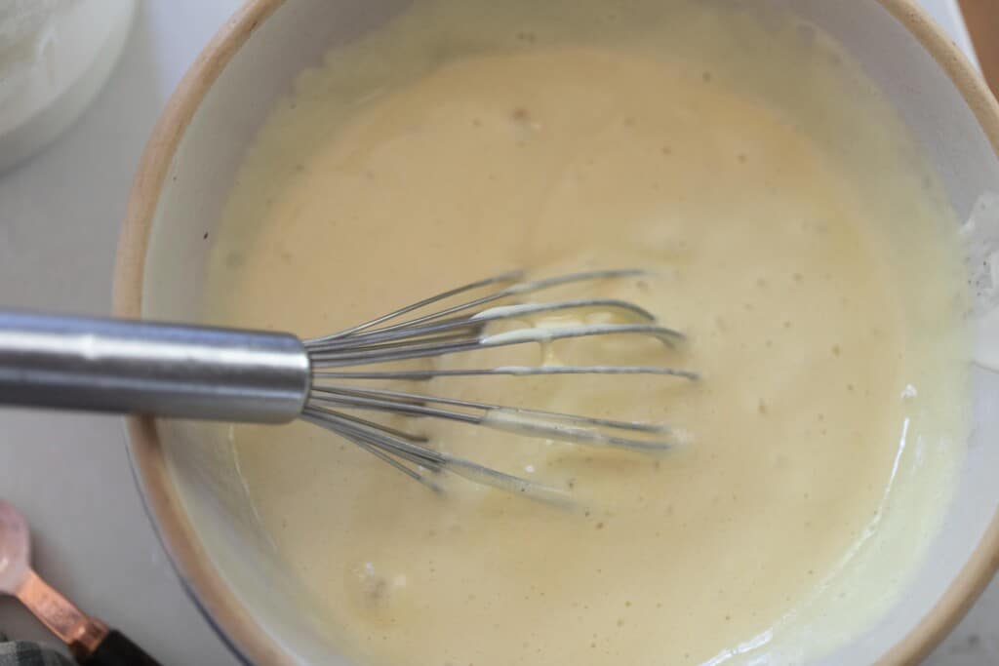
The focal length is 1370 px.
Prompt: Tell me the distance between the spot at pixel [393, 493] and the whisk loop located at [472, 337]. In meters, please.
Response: about 0.048 meters

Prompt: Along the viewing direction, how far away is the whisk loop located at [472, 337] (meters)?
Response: about 0.380 meters

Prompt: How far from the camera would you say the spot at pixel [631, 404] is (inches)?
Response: about 15.3 inches

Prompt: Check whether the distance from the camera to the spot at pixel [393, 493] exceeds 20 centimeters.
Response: yes

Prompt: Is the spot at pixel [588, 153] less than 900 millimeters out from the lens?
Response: yes

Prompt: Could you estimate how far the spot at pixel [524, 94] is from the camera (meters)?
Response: about 0.409 meters

